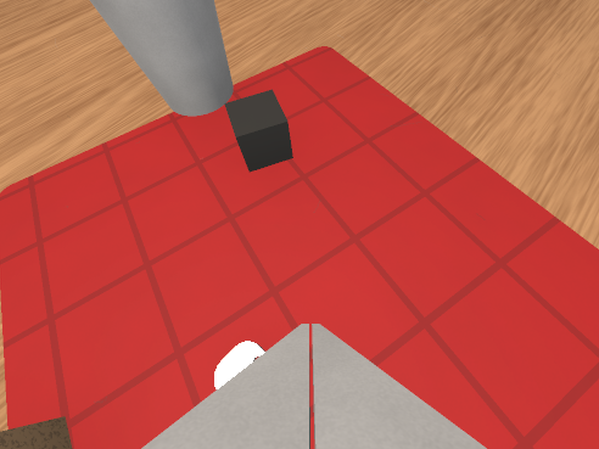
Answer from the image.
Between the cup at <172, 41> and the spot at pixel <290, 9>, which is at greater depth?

spot at pixel <290, 9>

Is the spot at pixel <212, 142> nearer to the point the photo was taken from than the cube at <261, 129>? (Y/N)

N

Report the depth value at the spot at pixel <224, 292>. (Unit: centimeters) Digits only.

12.2

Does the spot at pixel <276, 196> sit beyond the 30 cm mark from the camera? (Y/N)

N

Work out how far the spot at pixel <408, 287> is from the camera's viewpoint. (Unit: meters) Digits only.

0.116

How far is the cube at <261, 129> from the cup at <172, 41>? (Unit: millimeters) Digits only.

67

